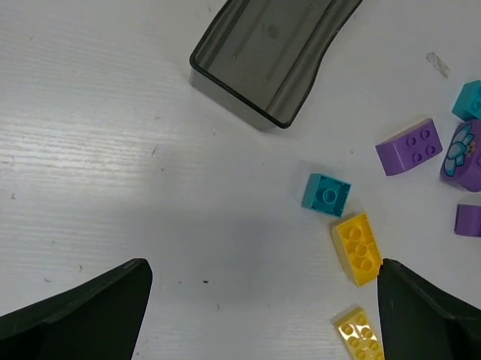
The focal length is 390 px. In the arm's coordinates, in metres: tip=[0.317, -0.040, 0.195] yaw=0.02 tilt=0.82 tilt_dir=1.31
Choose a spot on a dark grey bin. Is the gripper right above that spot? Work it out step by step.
Dark grey bin: at (272, 47)
Going straight down, the gripper lands at: (199, 225)
Gap right in the image: about 0.061 m
Gap up in the image: about 0.149 m
Image right, in the arm's axes = (cos(yaw), sin(yaw)) = (cos(0.02), sin(0.02)) = (1.000, 0.020)
Image up, in the arm's axes = (-sin(yaw), cos(yaw)) = (-0.020, 1.000)
Move = gap right * image right + gap up * image up = 0.061 * (1.000, 0.020) + 0.149 * (-0.020, 1.000) = (0.058, 0.150) m
Target = tip + move = (0.317, -0.040) + (0.058, 0.150) = (0.375, 0.110) m
Distance to move = sqrt(0.058^2 + 0.150^2) = 0.161 m
Lined up (within 0.02 m)? 0.161 >= 0.02, so no
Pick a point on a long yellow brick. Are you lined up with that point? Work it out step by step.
Long yellow brick: at (363, 348)
Going straight down, the gripper lands at: (199, 225)
Gap right in the image: about 0.158 m
Gap up in the image: about -0.125 m
Image right, in the arm's axes = (cos(yaw), sin(yaw)) = (cos(0.02), sin(0.02)) = (1.000, 0.020)
Image up, in the arm's axes = (-sin(yaw), cos(yaw)) = (-0.020, 1.000)
Move = gap right * image right + gap up * image up = 0.158 * (1.000, 0.020) + (-0.125) * (-0.020, 1.000) = (0.161, -0.122) m
Target = tip + move = (0.317, -0.040) + (0.161, -0.122) = (0.478, -0.162) m
Distance to move = sqrt(0.161^2 + (-0.122)^2) = 0.202 m
Lined up (within 0.02 m)? 0.202 >= 0.02, so no
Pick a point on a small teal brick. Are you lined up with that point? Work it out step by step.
Small teal brick: at (326, 195)
Going straight down, the gripper lands at: (199, 225)
Gap right in the image: about 0.110 m
Gap up in the image: about 0.025 m
Image right, in the arm's axes = (cos(yaw), sin(yaw)) = (cos(0.02), sin(0.02)) = (1.000, 0.020)
Image up, in the arm's axes = (-sin(yaw), cos(yaw)) = (-0.020, 1.000)
Move = gap right * image right + gap up * image up = 0.110 * (1.000, 0.020) + 0.025 * (-0.020, 1.000) = (0.110, 0.027) m
Target = tip + move = (0.317, -0.040) + (0.110, 0.027) = (0.427, -0.013) m
Distance to move = sqrt(0.110^2 + 0.027^2) = 0.113 m
Lined up (within 0.02 m)? 0.113 >= 0.02, so no
